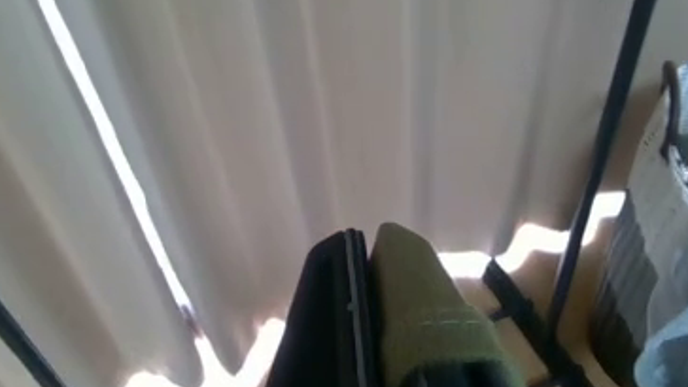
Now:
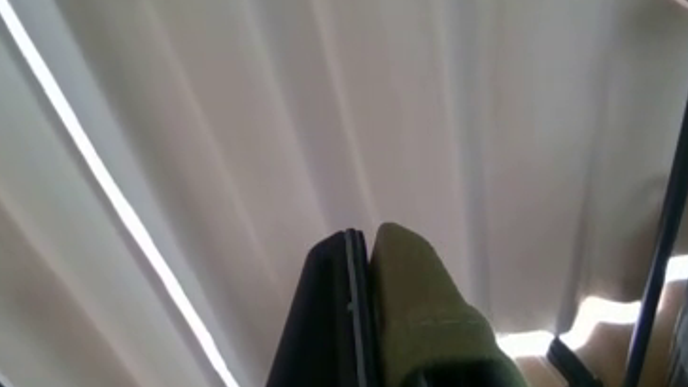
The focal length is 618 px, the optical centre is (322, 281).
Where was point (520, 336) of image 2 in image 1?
[458, 256]
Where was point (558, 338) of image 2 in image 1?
[494, 260]
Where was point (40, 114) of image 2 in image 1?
out of view
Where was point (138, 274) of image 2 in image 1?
[70, 117]
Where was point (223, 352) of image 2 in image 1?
[157, 224]
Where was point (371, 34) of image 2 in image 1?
out of view
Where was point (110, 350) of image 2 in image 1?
[34, 204]
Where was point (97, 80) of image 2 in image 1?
out of view
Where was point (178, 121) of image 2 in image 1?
out of view
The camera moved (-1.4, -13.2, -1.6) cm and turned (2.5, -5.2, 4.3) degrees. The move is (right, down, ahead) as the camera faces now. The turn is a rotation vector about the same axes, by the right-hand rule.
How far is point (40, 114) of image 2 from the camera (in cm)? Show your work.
Same point in image 1: out of view, so can't triangulate
Estimated depth ≈ 59.5 cm
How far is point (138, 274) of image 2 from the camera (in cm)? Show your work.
Same point in image 1: (70, 117)
Lens distortion: small
Without the rotation = (70, 117) rotated by (-2.5, 5.2, -4.3) degrees = (125, 167)
Shift in y = 167 − 274 = -107 px
Pixels from centre = 167 − 281 = -114 px
Depth = (focal length × move down − pixels from centre × move ahead) / shift = (618 × (-13.2) − (-114) × (-1.6)) / (-107) = (-8157.6 − 182.4) / (-107) = -8340 / (-107) = 77.9 cm
